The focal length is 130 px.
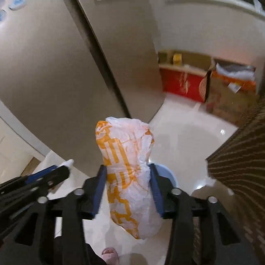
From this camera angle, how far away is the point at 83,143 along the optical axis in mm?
616

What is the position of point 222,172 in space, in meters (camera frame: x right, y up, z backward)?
(0.184, -0.079, -0.198)

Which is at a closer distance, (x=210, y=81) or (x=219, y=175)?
(x=219, y=175)

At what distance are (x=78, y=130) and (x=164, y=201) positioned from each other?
1.880ft

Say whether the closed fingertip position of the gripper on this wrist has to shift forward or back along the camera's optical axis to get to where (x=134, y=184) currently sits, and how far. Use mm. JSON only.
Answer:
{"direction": "back", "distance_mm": 27}

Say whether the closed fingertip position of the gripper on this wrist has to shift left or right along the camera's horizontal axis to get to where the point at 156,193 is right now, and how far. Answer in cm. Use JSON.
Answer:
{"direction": "right", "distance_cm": 2.3}

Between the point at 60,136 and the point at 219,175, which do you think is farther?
the point at 60,136

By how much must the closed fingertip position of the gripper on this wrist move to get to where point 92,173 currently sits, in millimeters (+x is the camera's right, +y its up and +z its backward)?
(-254, -225, -621)

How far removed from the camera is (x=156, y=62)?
2.719 feet

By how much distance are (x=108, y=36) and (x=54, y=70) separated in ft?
0.986

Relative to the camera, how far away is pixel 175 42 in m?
0.919

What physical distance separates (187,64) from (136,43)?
0.664 m

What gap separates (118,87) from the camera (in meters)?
0.647

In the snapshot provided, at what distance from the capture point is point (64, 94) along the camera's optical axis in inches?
17.41

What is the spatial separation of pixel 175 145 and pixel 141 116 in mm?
321

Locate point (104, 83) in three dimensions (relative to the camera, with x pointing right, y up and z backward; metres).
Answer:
(-0.133, 0.242, -0.580)

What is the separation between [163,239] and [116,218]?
0.682 meters

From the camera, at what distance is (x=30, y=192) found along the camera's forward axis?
0.067 m

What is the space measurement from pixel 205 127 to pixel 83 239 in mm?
1024

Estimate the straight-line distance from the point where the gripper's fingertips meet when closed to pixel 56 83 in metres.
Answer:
0.457

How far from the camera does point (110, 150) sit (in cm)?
11.5

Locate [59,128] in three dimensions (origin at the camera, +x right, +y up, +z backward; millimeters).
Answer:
(-319, 18, -483)

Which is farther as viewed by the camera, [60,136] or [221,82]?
[221,82]

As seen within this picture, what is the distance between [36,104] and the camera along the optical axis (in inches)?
14.45

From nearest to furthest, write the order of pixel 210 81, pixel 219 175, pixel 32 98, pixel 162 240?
pixel 219 175 → pixel 32 98 → pixel 162 240 → pixel 210 81

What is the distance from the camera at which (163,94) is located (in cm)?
108.4

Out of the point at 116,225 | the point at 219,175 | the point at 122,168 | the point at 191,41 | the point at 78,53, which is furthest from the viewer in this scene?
the point at 191,41
